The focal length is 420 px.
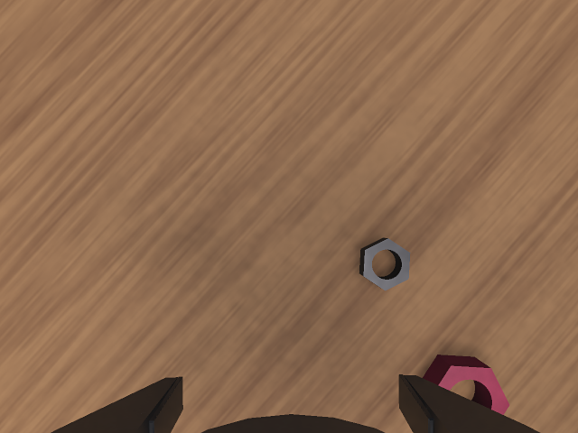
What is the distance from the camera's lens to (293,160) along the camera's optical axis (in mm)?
250

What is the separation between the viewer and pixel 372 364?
247 mm

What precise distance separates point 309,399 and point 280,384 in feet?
0.063

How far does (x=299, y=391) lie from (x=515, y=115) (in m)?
0.210

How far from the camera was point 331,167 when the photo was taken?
250 millimetres

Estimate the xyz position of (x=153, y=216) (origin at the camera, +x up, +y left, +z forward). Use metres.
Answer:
(0.000, 0.080, 0.248)

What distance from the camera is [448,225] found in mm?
250

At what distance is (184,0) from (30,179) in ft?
0.462

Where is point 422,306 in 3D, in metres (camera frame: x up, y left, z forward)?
(-0.053, -0.079, 0.249)

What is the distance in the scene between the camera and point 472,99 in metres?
0.252

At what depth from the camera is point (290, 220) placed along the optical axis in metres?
0.249

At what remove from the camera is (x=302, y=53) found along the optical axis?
0.251 meters

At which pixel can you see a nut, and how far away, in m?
(397,271), 0.240 m

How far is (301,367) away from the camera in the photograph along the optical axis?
0.810 ft

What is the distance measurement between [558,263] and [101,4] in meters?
0.315
